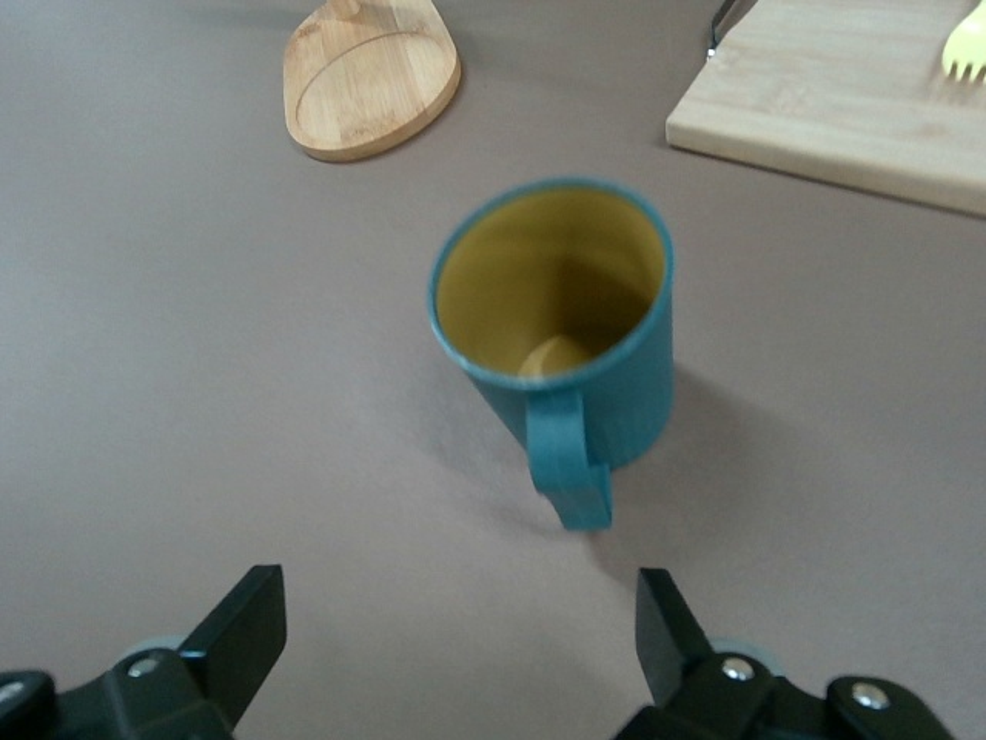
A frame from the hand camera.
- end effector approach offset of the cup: 13cm
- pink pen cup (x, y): pink pen cup not found
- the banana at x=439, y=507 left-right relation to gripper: not in this picture
